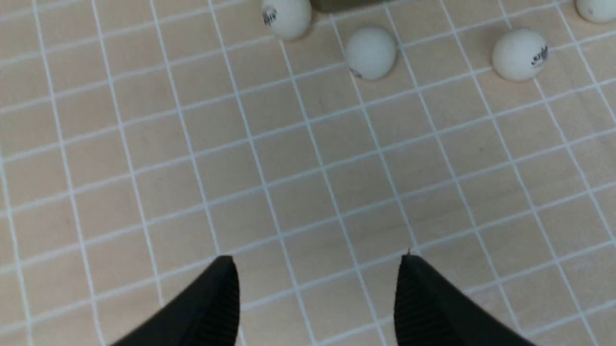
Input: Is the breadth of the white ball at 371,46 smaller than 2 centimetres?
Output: no
